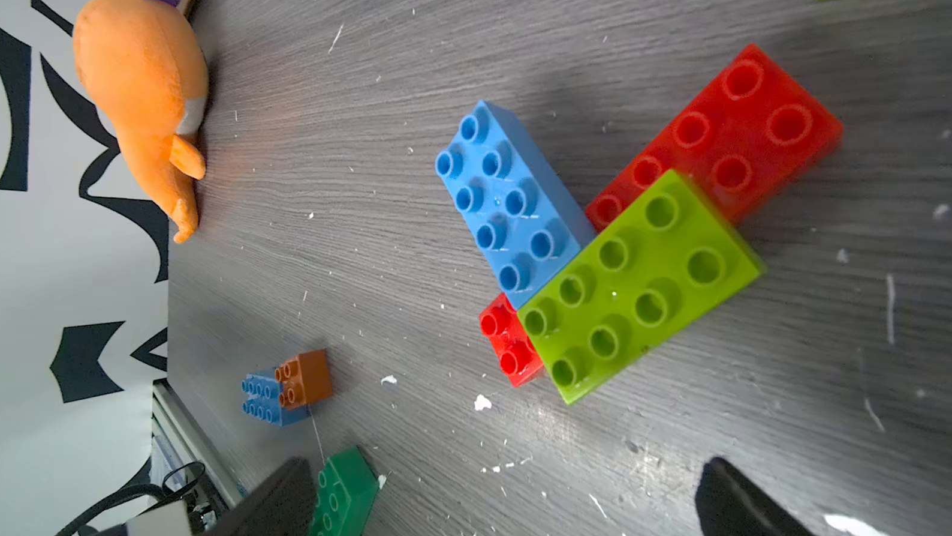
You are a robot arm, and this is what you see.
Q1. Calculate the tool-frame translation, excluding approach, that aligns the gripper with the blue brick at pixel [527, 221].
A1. Right: 4 millimetres / up: 36 millimetres

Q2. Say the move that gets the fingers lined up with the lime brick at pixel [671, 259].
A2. Right: 39 millimetres / up: 40 millimetres

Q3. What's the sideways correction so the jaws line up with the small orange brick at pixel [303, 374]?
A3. Left: 147 millimetres

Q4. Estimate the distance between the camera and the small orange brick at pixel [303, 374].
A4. 280 millimetres

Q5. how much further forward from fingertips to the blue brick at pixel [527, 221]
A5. 58 millimetres

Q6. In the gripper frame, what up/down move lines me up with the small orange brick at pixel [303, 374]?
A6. Down: 111 millimetres

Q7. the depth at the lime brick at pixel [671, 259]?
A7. 101 millimetres

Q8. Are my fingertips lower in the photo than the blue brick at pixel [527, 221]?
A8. Yes

